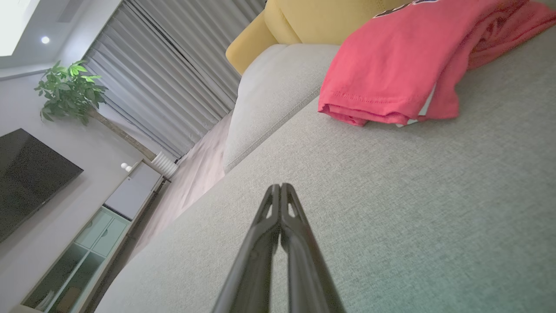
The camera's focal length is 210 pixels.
**Question:** In this image, which is closer: the surface at (205, 239) or the leafy potted plant at (71, 88)?
**Answer:** The surface at (205, 239)

**Question:** Which is farther from the spot the photo was taken from, the surface at (57, 185) or the round spotlight at (45, 40)?
**Answer:** The round spotlight at (45, 40)

**Question:** Estimate the distance between the camera and the low cabinet at (126, 195). Report lengths in cm. A rough figure will do. Don't use digits.
**Answer:** Two hundred thirty-four centimetres

